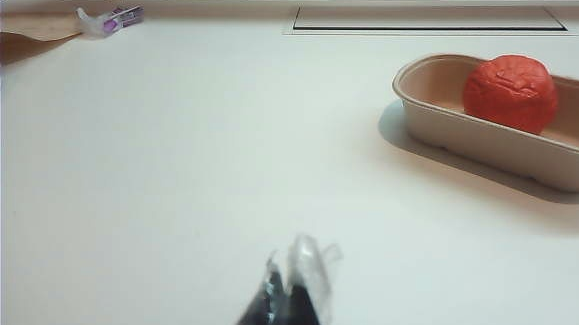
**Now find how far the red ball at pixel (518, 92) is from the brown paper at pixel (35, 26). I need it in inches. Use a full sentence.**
distance from the brown paper at pixel (35, 26) to the red ball at pixel (518, 92) is roughly 25.7 in

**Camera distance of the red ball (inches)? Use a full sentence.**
In this image, the depth of the red ball is roughly 13.7 in.

